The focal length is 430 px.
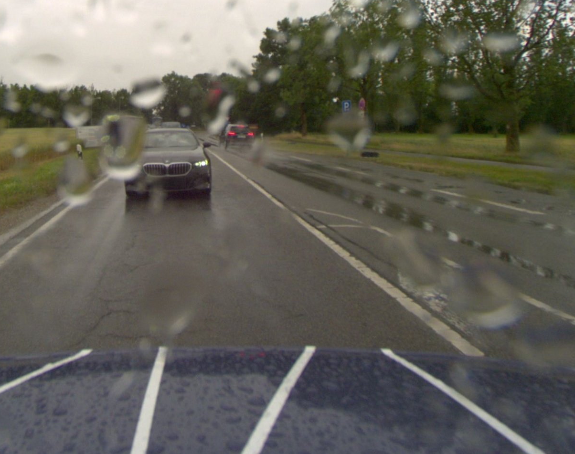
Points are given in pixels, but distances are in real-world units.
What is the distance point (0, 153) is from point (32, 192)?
9.39 metres

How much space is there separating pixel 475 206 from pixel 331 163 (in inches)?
408

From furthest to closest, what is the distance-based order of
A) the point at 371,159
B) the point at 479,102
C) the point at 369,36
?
the point at 479,102
the point at 369,36
the point at 371,159

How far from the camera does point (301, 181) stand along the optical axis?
1349 centimetres

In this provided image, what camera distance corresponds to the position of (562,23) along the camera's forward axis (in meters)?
23.6

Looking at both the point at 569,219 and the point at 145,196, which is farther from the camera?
the point at 569,219

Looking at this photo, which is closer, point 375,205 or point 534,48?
point 375,205

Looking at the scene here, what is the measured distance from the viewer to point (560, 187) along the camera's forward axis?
14.4 m

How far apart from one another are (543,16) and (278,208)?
22.4m

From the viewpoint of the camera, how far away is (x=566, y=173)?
19.0 meters

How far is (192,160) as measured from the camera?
29.6 ft

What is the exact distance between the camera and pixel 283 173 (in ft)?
49.0

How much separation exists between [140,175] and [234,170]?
698 centimetres

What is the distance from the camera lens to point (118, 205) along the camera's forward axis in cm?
874

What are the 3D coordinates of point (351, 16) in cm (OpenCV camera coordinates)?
(581, -1900, 3988)

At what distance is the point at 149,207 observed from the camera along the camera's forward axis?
27.5 ft

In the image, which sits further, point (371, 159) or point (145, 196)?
point (371, 159)

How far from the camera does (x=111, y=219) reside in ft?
24.0

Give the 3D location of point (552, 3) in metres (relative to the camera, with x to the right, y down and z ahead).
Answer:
(12.44, -11.00, 23.63)

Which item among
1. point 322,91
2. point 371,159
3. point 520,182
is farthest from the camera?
point 322,91

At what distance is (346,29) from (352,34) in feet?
19.9

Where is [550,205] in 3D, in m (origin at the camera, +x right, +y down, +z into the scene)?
(5.36, -0.64, 11.43)

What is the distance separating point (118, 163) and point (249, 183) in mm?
8194
